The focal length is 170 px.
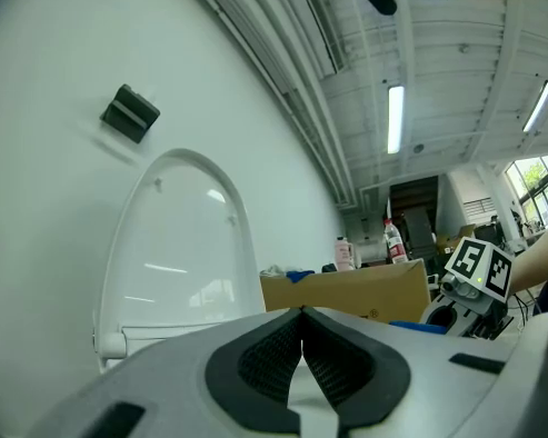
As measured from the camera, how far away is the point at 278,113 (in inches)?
69.18

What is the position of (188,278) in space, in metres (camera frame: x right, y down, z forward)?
(-0.203, 0.137, 0.365)

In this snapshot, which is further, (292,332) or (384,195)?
(384,195)

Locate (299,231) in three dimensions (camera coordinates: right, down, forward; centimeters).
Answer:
(24.4, 12.3, 159.0)

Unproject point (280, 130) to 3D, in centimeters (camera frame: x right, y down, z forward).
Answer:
(5.7, -96.8, 172.5)

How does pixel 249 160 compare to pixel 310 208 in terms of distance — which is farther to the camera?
pixel 310 208

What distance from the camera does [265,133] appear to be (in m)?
1.380

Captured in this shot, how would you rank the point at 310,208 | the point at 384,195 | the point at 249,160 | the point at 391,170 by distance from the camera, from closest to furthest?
the point at 249,160
the point at 310,208
the point at 391,170
the point at 384,195

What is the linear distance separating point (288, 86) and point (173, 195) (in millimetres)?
1913

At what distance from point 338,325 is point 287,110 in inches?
84.06

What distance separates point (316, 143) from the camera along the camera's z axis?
2.379m

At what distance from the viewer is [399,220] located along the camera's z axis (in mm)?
3523

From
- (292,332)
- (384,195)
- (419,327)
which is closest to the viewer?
(292,332)

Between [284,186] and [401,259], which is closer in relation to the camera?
[401,259]

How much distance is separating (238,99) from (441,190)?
4.618 metres

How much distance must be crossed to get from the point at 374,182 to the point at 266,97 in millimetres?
3084

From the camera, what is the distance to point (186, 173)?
47.3 cm

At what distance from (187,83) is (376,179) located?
12.444 feet

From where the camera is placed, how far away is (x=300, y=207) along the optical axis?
68.72 inches

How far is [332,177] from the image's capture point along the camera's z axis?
120.70 inches

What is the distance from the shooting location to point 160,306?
28.5 centimetres

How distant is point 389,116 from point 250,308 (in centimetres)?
256.2

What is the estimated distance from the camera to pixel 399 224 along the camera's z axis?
137.85 inches
